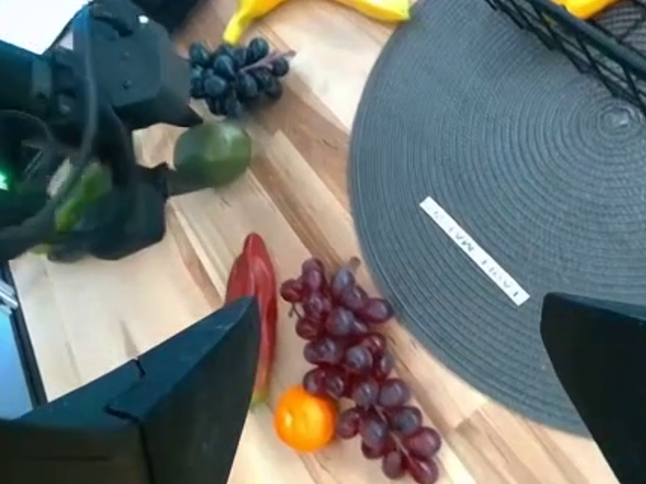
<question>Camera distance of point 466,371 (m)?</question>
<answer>0.306 m.</answer>
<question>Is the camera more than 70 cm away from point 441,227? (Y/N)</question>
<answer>N.</answer>
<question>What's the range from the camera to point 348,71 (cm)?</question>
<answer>41.2 cm.</answer>
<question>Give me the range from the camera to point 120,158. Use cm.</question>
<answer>31.7 cm.</answer>
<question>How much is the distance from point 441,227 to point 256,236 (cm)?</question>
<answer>14.6 cm.</answer>
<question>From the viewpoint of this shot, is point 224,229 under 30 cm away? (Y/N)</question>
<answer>N.</answer>
